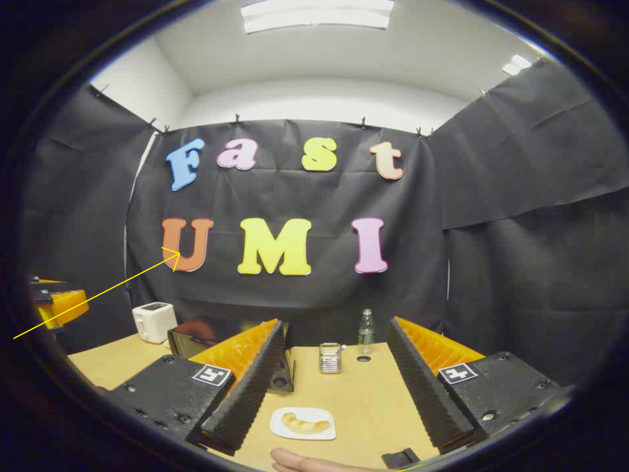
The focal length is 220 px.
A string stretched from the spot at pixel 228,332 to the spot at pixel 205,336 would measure 3.1 in.
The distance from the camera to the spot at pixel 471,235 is 30.4 in.
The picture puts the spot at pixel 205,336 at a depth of 18.1 in.
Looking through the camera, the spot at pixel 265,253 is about 39.2 in away.
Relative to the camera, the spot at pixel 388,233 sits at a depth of 39.5 in.
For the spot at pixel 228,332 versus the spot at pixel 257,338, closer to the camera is the spot at pixel 257,338.
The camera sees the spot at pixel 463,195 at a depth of 32.9 in.
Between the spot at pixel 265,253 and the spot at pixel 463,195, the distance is 40.9 in.
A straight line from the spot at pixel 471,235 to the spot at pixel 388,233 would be 16.5 in long.
